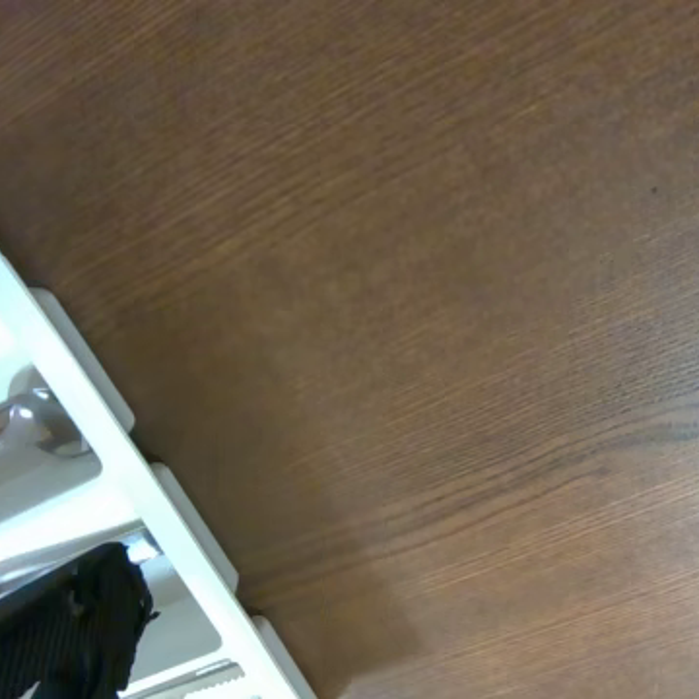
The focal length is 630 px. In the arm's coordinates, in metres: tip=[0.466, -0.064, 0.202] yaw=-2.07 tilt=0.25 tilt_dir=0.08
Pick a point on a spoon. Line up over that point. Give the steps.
Spoon: pixel (28, 420)
Spot straight below the gripper: (503, 324)
Error right in the image ≈ -0.259 m
Error up in the image ≈ -0.062 m
Image right, in the arm's axes = (cos(yaw), sin(yaw)) = (cos(-2.07), sin(-2.07)) = (-0.479, -0.878)
Image up, in the arm's axes = (-sin(yaw), cos(yaw)) = (0.878, -0.479)
Move = error right × image right + error up × image up = -0.259 × (-0.479, -0.878) + (-0.062) × (0.878, -0.479) = (0.070, 0.257) m
Goal = tip + move = (0.466, -0.064) + (0.070, 0.257) = (0.536, 0.193) m
Distance to move = √(0.070² + 0.257²) = 0.266 m
Lined up before the move (within 0.02 m)? 0.266 ≥ 0.02, so no
